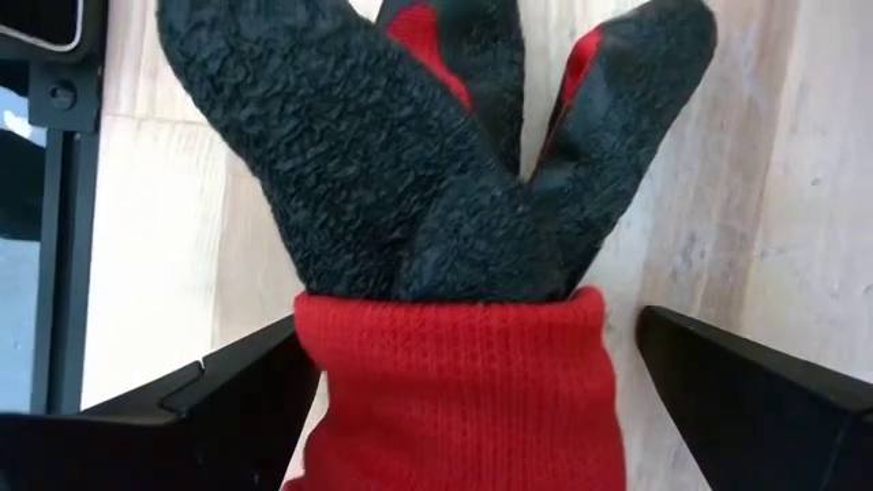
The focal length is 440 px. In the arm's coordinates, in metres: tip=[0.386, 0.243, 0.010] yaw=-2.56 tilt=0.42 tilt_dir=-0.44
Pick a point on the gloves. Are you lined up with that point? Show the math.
Gloves: at (450, 259)
Spot straight below the gripper: (481, 325)
Error right in the picture ≈ 0.002 m
Error up in the picture ≈ 0.017 m
Picture right, in the arm's axes = (cos(yaw), sin(yaw)) = (cos(-2.56), sin(-2.56)) = (-0.836, -0.549)
Picture up, in the arm's axes = (-sin(yaw), cos(yaw)) = (0.549, -0.836)
Move = error right · picture right + error up · picture up = 0.002 · (-0.836, -0.549) + 0.017 · (0.549, -0.836) = (0.008, -0.015) m
Target = tip + move = (0.386, 0.243) + (0.008, -0.015) = (0.394, 0.228) m
Distance to move = √(0.008² + (-0.015)²) = 0.017 m
Lined up (within 0.02 m)? 0.017 < 0.02, so yes
